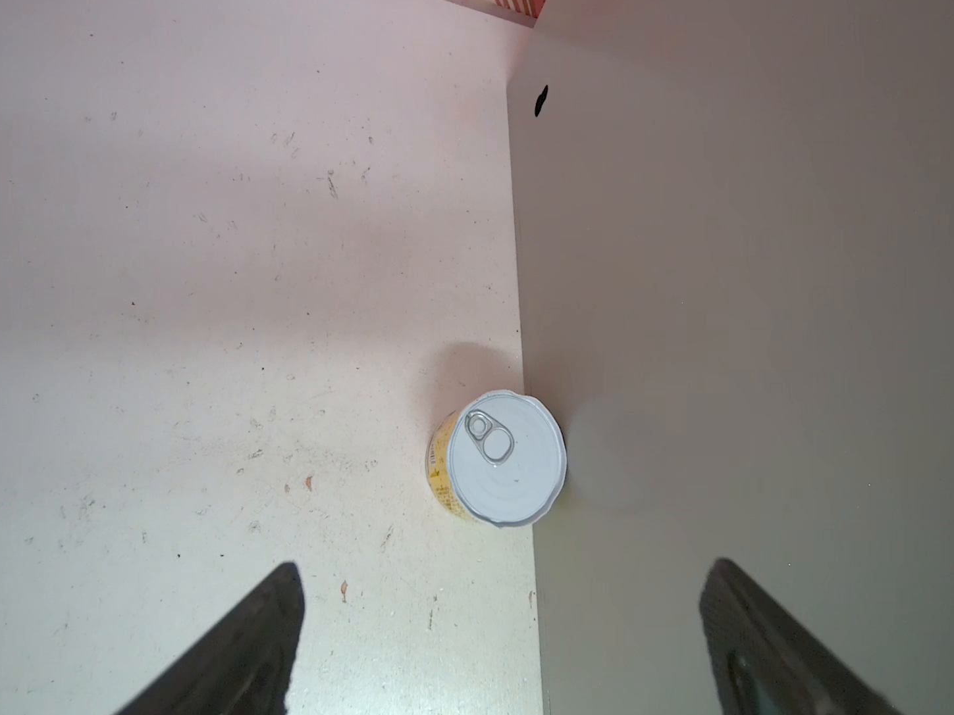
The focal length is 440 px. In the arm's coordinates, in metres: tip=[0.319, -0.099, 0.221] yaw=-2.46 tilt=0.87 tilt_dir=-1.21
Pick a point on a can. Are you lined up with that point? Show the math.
Can: at (494, 451)
Going straight down, the gripper lands at: (379, 538)
Gap right in the image ≈ 0.055 m
Gap up in the image ≈ 0.046 m
Image right, in the arm's axes = (cos(yaw), sin(yaw)) = (cos(-2.46), sin(-2.46)) = (-0.777, -0.630)
Image up, in the arm's axes = (-sin(yaw), cos(yaw)) = (0.630, -0.777)
Move = gap right · image right + gap up · image up = 0.055 · (-0.777, -0.630) + 0.046 · (0.630, -0.777) = (-0.014, -0.070) m
Goal = tip + move = (0.319, -0.099) + (-0.014, -0.070) = (0.305, -0.169) m
Distance to move = √((-0.014)² + (-0.070)²) = 0.071 m
Lined up (within 0.02 m)? 0.071 ≥ 0.02, so no
